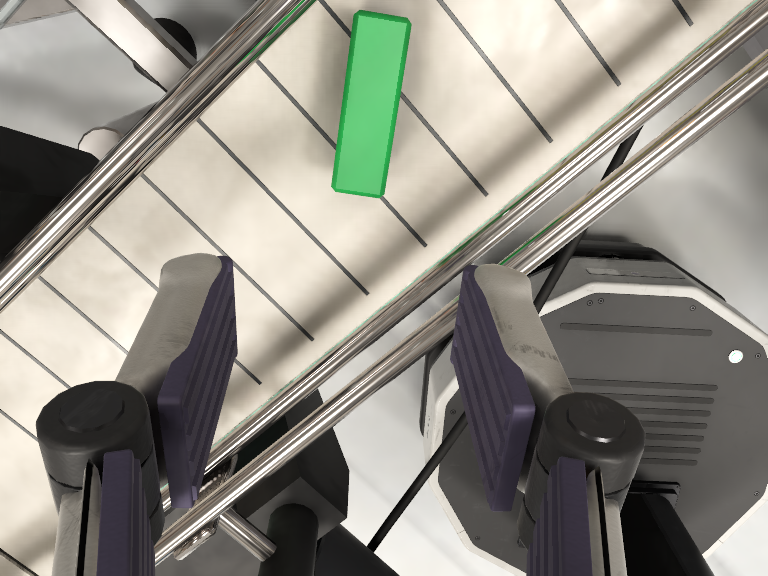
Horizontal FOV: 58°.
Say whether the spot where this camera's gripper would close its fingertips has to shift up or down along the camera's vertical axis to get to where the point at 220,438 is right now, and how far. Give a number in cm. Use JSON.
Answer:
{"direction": "down", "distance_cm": 7.0}

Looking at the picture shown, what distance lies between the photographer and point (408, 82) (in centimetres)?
30.9

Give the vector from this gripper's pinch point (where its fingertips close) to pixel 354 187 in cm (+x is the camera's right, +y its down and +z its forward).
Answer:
(-0.5, -5.2, 14.5)

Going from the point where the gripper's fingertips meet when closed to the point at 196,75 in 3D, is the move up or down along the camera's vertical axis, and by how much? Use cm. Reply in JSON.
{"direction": "up", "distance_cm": 7.9}

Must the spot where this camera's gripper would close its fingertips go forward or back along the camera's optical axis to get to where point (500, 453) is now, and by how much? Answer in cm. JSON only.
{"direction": "back", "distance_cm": 2.4}

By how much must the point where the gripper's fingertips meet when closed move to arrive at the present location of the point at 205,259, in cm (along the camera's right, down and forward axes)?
(-2.7, -1.7, -0.2)

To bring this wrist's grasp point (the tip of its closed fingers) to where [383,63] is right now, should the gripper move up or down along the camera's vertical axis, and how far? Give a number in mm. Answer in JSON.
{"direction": "up", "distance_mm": 97}

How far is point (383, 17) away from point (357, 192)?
0.220 feet

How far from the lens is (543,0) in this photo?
29.7 cm

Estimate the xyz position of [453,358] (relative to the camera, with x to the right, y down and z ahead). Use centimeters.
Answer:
(1.5, 1.5, 14.9)

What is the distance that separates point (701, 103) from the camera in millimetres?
231

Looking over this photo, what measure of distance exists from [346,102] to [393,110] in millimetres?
18

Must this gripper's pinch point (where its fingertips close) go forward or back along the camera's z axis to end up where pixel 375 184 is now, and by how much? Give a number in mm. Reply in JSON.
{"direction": "forward", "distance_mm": 145}

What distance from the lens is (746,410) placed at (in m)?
1.037

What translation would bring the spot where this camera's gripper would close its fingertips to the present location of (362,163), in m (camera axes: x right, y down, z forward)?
(-0.001, -0.061, 0.141)

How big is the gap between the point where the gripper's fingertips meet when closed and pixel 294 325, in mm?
220

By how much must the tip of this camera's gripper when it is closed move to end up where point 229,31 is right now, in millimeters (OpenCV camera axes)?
(-41, -92, 82)

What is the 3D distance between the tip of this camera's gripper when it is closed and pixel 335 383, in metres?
1.177

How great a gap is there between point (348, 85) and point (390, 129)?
23mm

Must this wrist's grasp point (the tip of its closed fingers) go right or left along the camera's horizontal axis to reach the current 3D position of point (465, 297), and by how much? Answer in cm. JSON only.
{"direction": "right", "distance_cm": 2.4}
